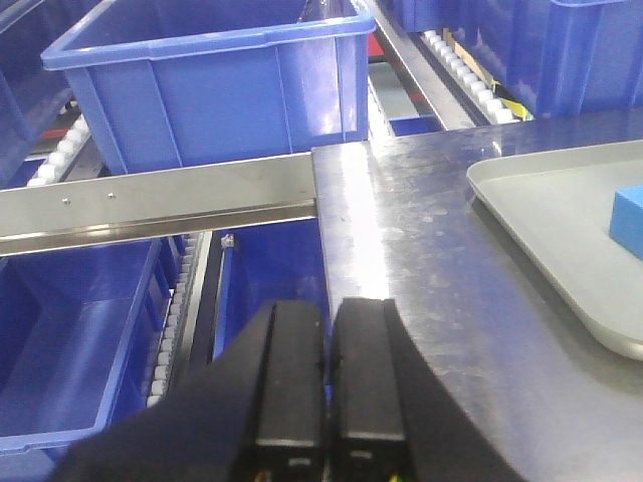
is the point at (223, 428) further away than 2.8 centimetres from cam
Yes
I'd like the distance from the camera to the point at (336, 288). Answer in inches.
13.5 inches
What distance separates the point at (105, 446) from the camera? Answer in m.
0.063 metres
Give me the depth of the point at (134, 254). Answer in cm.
118.7 centimetres
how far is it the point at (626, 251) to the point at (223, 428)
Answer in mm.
347 millimetres
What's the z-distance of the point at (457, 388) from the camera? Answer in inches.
10.2 inches
